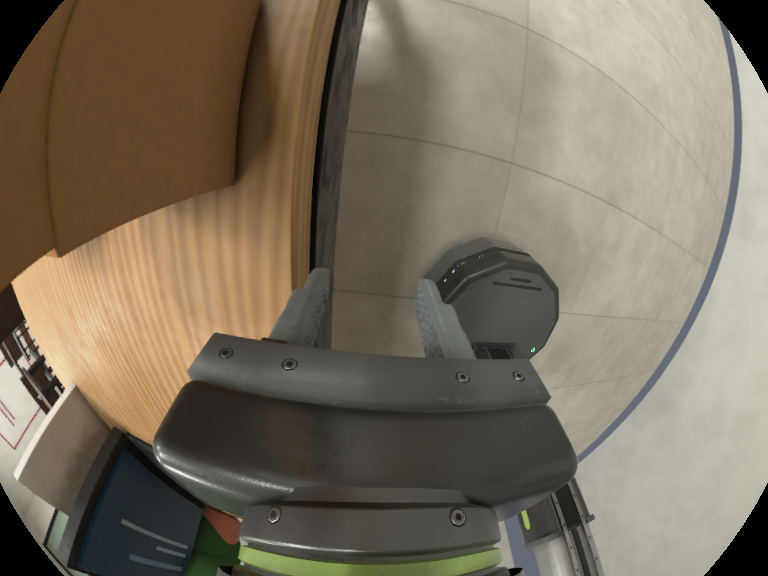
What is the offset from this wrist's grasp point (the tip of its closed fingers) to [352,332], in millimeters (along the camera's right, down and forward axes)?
(-131, 196, 960)

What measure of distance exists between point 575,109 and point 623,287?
1029mm

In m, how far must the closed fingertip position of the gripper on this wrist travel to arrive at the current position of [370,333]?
0.99

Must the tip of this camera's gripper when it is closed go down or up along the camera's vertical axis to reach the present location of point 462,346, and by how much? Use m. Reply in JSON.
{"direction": "down", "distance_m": 0.025}

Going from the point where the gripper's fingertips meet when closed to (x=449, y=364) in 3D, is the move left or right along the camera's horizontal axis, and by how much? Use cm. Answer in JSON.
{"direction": "right", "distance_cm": 2.7}

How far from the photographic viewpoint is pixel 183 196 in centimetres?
8.8

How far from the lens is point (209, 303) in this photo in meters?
0.17

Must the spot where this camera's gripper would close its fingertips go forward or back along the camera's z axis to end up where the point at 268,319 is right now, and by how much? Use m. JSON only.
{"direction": "forward", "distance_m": 0.019}

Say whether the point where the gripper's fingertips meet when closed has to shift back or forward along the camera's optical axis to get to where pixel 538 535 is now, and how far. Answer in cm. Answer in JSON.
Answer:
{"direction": "forward", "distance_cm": 12.6}

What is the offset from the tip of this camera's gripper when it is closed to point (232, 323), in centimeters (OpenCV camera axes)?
(-11.6, 2.9, 2.0)

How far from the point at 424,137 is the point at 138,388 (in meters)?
0.97

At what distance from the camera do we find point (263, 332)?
0.618 ft

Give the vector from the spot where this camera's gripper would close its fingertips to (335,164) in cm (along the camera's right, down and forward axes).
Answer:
(-4.2, -12.6, 7.8)

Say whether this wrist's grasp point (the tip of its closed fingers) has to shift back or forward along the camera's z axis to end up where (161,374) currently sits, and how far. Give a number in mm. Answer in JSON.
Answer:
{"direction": "forward", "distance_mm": 58}

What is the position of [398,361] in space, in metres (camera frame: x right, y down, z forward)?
(0.004, 0.022, 0.075)

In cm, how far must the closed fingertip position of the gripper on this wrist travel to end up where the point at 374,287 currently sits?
85.7

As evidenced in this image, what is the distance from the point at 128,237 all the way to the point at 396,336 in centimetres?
106.6

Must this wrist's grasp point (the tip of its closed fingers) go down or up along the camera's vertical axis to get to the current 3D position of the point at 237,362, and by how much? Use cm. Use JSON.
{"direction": "down", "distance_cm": 2.2}

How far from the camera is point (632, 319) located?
118.0 cm

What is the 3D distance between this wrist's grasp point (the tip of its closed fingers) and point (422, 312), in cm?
3.8
